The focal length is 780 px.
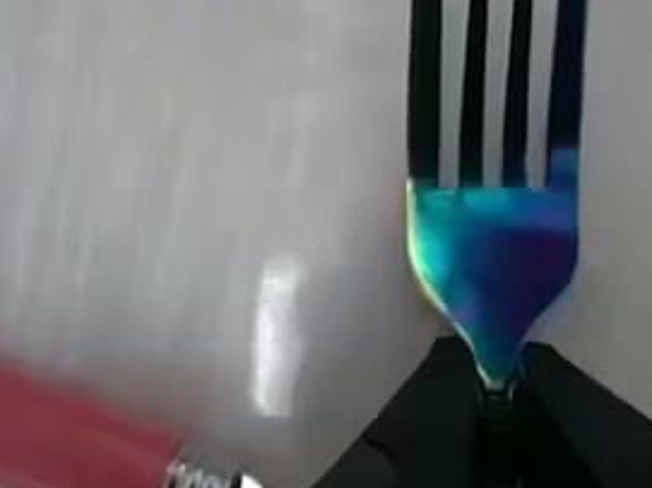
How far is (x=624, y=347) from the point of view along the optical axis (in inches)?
4.52

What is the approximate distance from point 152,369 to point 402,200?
4.2cm

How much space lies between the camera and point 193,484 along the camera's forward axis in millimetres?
108

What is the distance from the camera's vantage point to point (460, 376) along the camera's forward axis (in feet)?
0.301

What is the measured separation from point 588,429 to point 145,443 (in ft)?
0.200

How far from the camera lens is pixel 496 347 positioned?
98 millimetres

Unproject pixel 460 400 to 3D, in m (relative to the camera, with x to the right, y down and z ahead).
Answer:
(0.015, 0.017, 0.085)

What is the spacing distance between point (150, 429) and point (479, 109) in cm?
6.3

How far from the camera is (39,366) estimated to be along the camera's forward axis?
110 millimetres

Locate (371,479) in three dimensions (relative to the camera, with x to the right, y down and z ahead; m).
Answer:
(0.004, 0.020, 0.067)

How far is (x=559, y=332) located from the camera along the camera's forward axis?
4.50 inches

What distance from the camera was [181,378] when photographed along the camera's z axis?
111 mm

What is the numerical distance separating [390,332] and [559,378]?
0.030 m

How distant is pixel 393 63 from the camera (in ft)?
0.375

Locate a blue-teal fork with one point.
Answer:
[487, 248]
